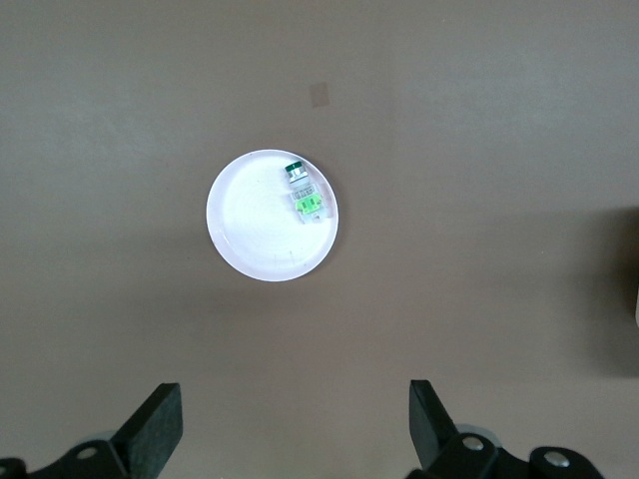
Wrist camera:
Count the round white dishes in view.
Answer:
Just one
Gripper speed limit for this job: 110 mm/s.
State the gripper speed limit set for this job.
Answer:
110 mm/s
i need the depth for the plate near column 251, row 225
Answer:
55.5 centimetres
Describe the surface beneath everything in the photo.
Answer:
It is a plain, smooth, grey-beige surface.
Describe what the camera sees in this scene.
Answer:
A round white plate rests on a plain surface, with a small clear item with green parts lying on it. Two dark gripper fingers reach in from the bottom of the view. Part of another object and a dark shadow show at the right edge.
